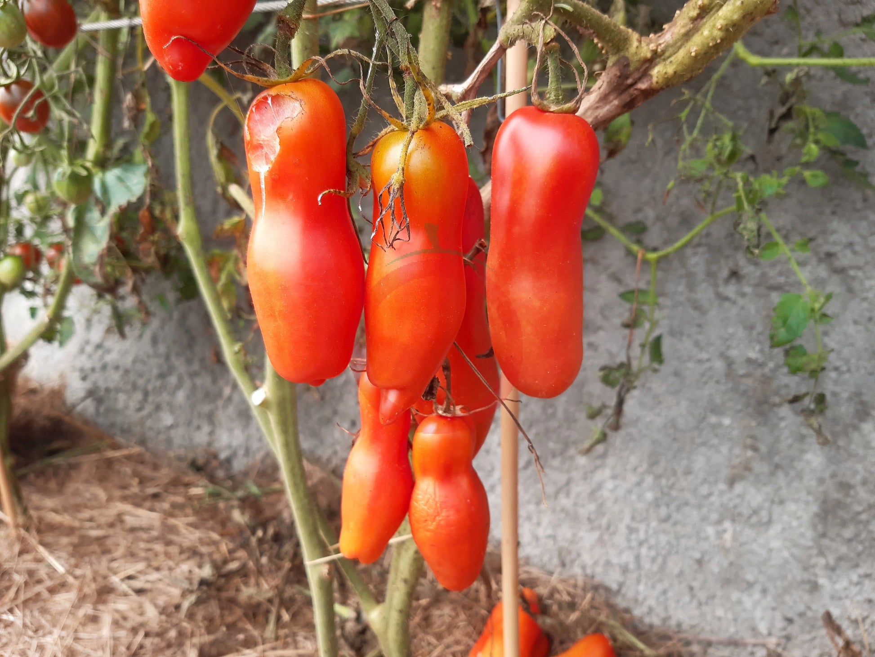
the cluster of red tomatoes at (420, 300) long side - 19 centimeters
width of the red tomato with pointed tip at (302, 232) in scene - 4 centimeters
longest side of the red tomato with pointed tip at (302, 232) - 12 centimeters
